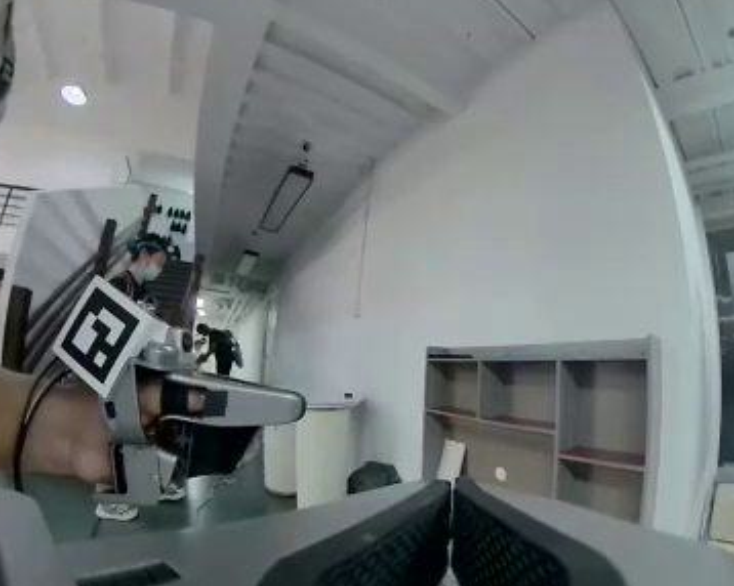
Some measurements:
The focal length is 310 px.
- distance from camera to pixel x=663, y=308: 0.59m
- pixel x=529, y=173 camera range: 1.12m
- pixel x=694, y=347 camera depth: 0.49m
- depth reading for pixel x=355, y=156: 2.64m
- Distance (pixel x=361, y=52, pixel x=529, y=173): 1.06m
- camera range to pixel x=361, y=52: 1.43m
- pixel x=368, y=169 depth value: 2.77m
